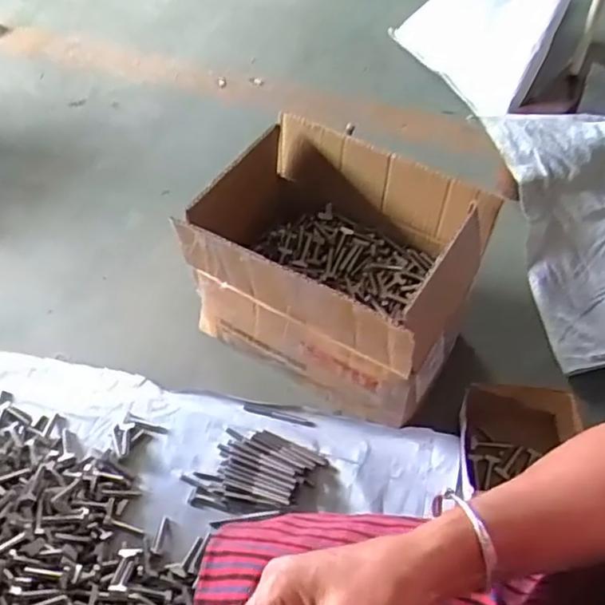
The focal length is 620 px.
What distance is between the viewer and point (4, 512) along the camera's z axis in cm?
76.5

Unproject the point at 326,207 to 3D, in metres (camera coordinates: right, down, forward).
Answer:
(0.037, -0.149, 0.965)

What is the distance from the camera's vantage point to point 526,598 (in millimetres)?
404

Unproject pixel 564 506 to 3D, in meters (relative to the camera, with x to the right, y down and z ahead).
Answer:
(0.159, 0.124, 0.375)

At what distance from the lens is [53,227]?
1099 mm

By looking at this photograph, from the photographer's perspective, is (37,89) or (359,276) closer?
(359,276)

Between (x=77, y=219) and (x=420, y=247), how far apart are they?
615 mm

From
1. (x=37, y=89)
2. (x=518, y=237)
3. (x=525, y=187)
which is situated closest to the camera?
(x=525, y=187)

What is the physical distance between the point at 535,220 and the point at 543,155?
126mm

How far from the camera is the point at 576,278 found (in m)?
1.01

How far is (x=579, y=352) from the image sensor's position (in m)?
0.92

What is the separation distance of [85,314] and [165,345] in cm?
14.4

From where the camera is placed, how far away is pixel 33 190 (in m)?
1.17

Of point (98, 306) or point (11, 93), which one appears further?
point (11, 93)

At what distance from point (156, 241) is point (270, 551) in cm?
79.1

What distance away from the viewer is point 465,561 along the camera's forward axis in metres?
0.34

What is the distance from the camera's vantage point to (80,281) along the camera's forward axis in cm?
104.7

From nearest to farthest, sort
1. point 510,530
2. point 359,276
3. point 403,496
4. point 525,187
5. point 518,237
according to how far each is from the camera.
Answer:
point 510,530 < point 403,496 < point 359,276 < point 525,187 < point 518,237

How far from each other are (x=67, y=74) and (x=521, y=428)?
3.978ft

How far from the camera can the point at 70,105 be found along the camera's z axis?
1.30 metres

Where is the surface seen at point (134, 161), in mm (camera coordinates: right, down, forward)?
(-351, -294, 1291)

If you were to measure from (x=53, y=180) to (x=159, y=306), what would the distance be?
342 mm

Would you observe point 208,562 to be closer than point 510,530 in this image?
No
